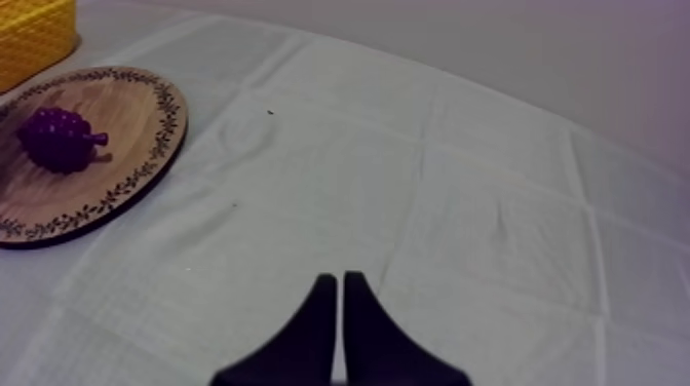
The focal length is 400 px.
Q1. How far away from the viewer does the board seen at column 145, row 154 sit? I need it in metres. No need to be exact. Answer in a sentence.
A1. In camera coordinates, the board seen at column 145, row 154 has a depth of 0.33 m.

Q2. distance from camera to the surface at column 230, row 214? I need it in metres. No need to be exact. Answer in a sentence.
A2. In this image, the depth of the surface at column 230, row 214 is roughly 0.32 m.

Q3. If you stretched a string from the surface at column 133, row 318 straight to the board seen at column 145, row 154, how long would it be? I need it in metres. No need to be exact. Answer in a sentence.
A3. Taking depth into account, the surface at column 133, row 318 and the board seen at column 145, row 154 are 0.16 m apart.

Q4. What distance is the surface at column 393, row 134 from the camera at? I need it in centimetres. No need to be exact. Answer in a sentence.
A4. In this image, the depth of the surface at column 393, row 134 is roughly 44 cm.

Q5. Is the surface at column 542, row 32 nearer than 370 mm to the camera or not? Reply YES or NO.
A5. NO

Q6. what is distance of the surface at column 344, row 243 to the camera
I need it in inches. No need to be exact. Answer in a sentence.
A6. The surface at column 344, row 243 lies at roughly 13 in from the camera.

